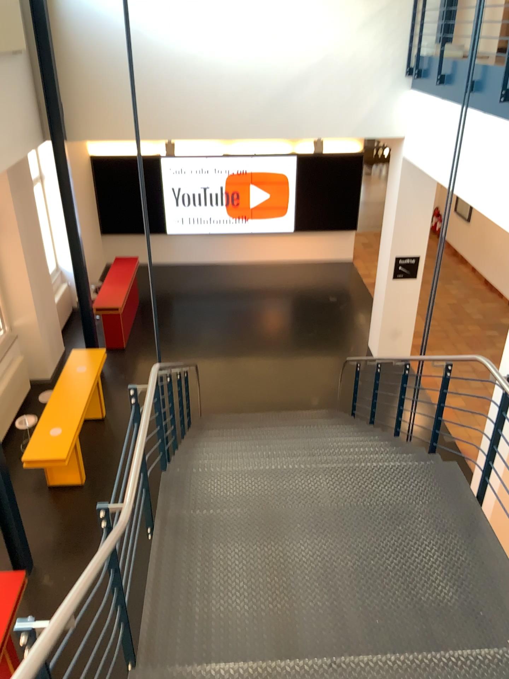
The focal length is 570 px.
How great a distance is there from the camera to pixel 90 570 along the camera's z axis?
1.77m

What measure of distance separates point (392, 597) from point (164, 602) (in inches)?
49.7

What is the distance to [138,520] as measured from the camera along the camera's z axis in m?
3.26

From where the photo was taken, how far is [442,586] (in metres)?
3.21

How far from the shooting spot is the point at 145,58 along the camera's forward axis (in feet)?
13.8

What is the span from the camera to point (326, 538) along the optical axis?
3.52m

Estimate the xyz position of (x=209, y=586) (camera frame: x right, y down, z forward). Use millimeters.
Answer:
(-249, 1437, 3201)

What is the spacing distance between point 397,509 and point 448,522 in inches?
12.6

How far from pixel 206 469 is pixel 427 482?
158cm

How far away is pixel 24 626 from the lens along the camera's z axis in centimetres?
160

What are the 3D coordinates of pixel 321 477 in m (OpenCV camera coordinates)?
(0.48, 1.04, 4.05)

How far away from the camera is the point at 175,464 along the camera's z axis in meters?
4.48

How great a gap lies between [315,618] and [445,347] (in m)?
2.38

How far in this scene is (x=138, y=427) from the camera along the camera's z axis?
2.91 metres

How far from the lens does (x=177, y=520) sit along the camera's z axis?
11.9ft

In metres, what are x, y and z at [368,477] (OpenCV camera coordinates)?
(0.82, 1.03, 4.02)
